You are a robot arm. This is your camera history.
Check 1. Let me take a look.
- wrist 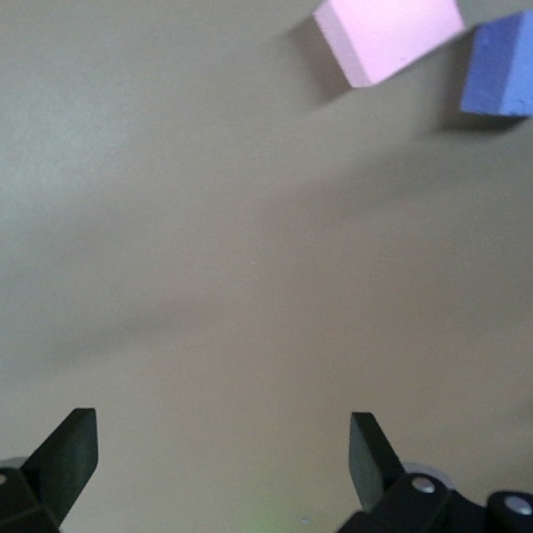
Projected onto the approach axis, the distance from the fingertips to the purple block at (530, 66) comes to 126 millimetres.
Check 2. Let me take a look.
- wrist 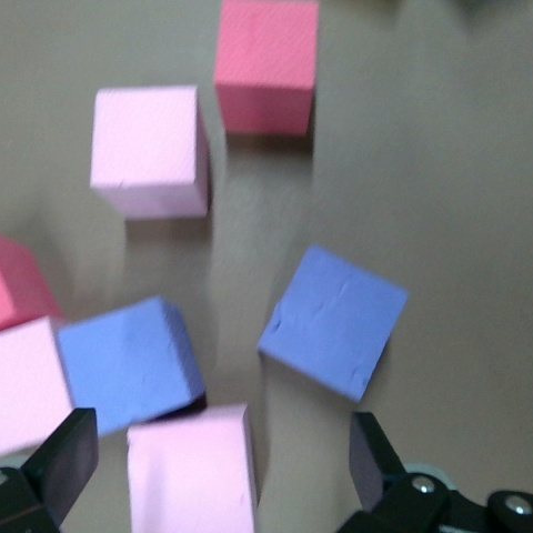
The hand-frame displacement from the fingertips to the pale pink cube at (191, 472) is 19 millimetres to the left, 43 millimetres down and 47 millimetres forward.
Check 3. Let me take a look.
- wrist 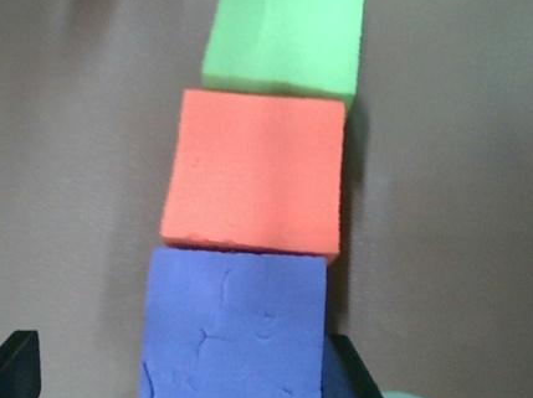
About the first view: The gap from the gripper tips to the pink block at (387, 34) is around 251 millimetres.
